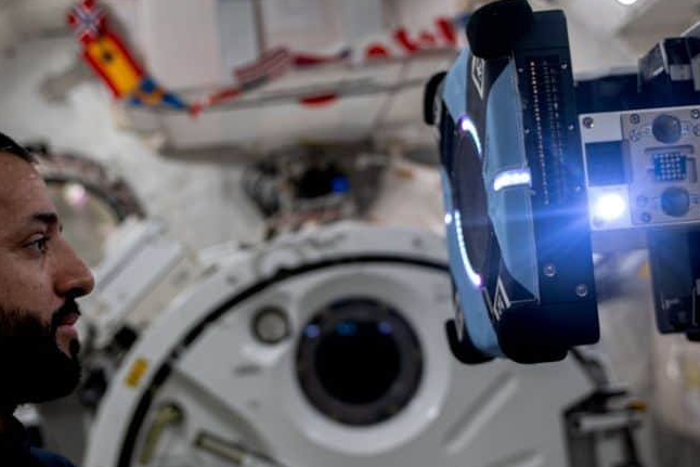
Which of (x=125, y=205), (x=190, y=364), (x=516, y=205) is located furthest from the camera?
(x=125, y=205)

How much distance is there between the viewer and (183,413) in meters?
3.04

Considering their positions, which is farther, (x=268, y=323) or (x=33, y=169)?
(x=268, y=323)

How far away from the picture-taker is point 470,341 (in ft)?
6.66

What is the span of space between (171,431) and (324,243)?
0.82 metres

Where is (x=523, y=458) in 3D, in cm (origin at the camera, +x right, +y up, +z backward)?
(59, -76, -309)

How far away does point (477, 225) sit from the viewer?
6.13ft

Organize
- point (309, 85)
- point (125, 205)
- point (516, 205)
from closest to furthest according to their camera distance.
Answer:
point (516, 205), point (309, 85), point (125, 205)

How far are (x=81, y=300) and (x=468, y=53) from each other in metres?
1.97

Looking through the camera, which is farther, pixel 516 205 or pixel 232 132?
pixel 232 132

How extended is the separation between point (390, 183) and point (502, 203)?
3087mm

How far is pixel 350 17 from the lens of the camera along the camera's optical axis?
3455 millimetres

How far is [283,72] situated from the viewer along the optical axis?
3515 millimetres

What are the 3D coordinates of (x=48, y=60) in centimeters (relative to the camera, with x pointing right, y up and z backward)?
(-155, 89, -469)

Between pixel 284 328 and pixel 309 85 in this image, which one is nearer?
pixel 284 328

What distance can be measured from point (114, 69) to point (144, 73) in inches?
4.6

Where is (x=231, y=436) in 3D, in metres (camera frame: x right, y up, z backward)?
(-0.40, -0.69, -3.06)

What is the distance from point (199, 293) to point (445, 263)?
84cm

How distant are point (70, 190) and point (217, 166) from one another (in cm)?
73

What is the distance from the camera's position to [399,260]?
3.15m

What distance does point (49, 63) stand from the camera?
4683mm

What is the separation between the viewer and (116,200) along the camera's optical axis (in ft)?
14.4

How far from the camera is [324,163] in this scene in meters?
4.53
